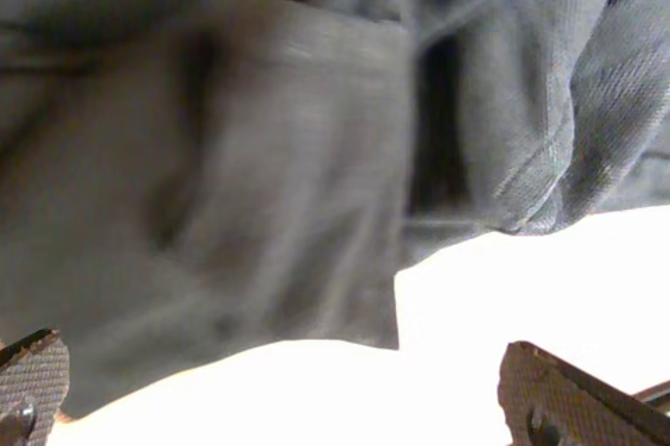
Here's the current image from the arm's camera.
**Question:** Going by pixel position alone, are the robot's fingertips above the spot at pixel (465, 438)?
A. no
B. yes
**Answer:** B

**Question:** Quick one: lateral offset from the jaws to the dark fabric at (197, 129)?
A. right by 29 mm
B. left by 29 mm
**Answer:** B

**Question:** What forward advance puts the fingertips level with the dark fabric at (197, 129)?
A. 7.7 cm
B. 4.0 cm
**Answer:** A

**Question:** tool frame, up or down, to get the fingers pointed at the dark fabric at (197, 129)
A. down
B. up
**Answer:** B

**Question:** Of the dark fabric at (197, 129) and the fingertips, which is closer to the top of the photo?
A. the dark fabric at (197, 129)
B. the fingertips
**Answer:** A

